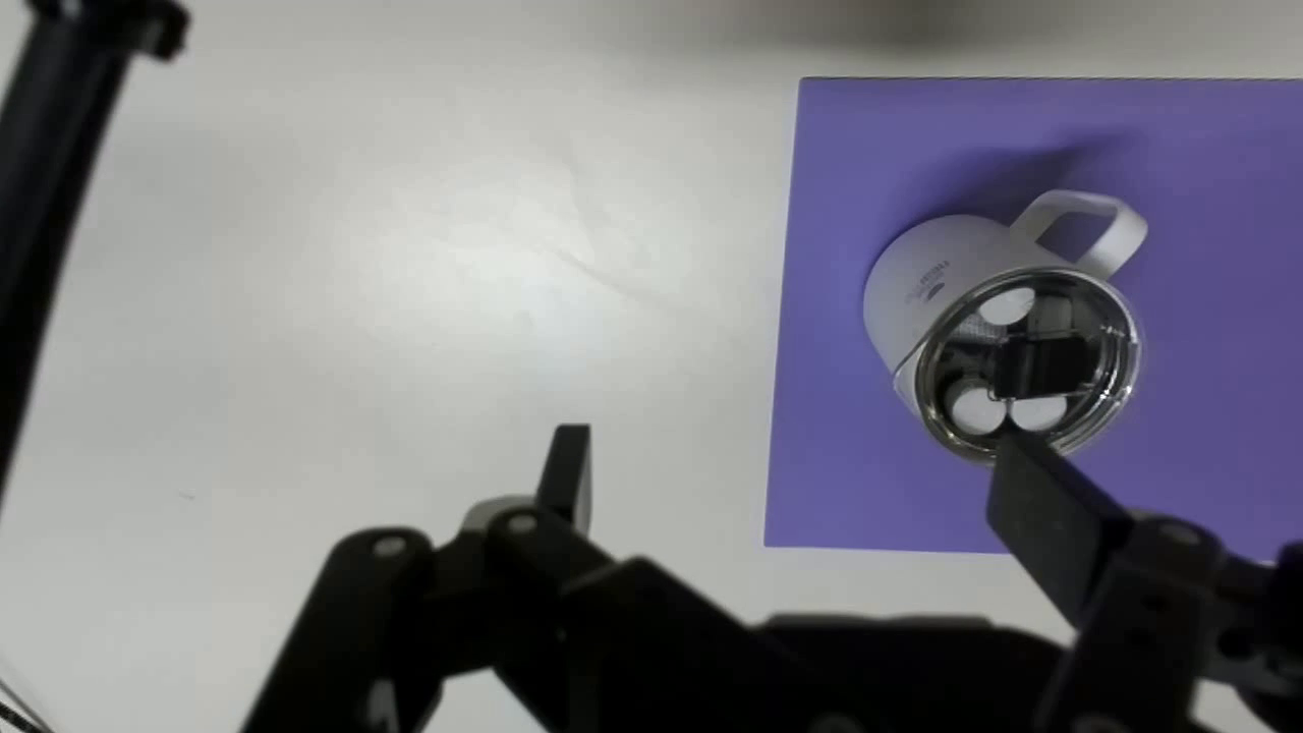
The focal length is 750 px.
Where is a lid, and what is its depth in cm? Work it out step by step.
Location: (1029, 359)
Edge pixels: (917, 377), (1139, 350)
Size in the image = sqrt((1139 - 917)^2 + (377 - 350)^2) = 224 px
Real size ≈ 8.5 cm
Distance = focal length * real size / size in the image = 750 * 8.5 / 224 = 28.5 cm
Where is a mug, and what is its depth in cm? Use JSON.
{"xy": [965, 273], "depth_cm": 29.3}
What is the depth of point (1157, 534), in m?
0.115
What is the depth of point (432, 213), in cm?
37.9
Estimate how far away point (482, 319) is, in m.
0.402
